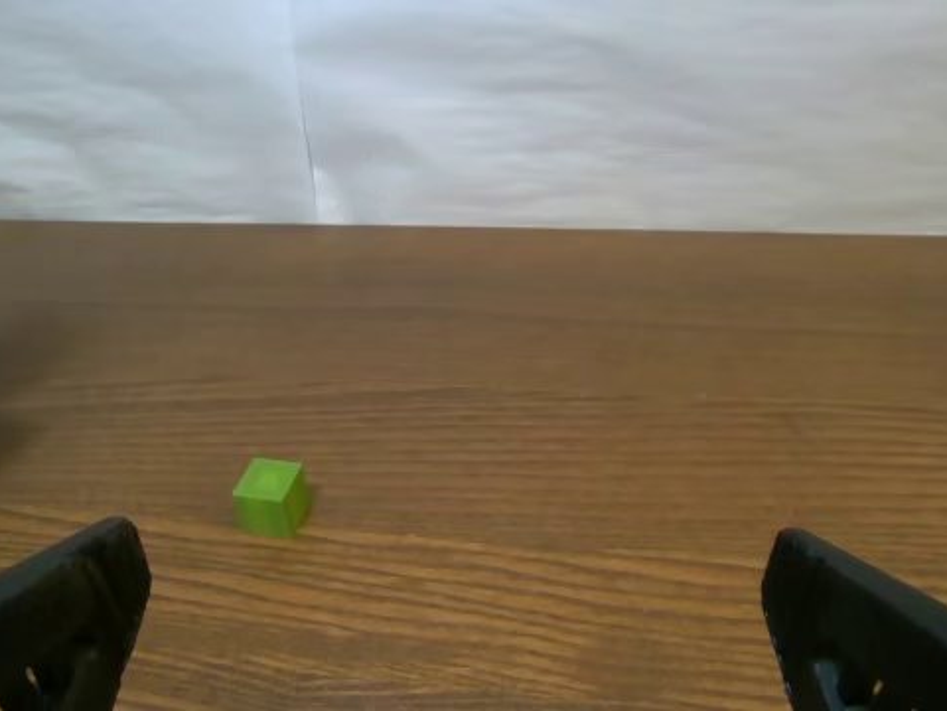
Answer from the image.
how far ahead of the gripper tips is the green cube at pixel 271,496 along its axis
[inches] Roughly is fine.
About 7 in.

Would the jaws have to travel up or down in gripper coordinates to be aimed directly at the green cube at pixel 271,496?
Down.

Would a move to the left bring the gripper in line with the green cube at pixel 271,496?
Yep.

